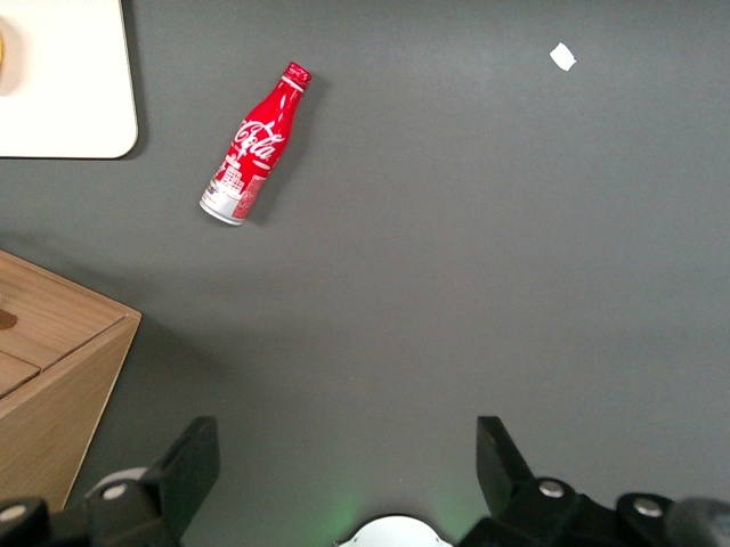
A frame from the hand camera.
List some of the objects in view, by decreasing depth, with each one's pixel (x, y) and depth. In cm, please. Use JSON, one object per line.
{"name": "white paper scrap", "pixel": [561, 55], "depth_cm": 49.8}
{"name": "white tray", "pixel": [66, 90], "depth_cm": 49.4}
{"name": "red Coca-Cola bottle", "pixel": [262, 137], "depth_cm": 46.5}
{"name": "wooden box", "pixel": [64, 344], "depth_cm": 45.0}

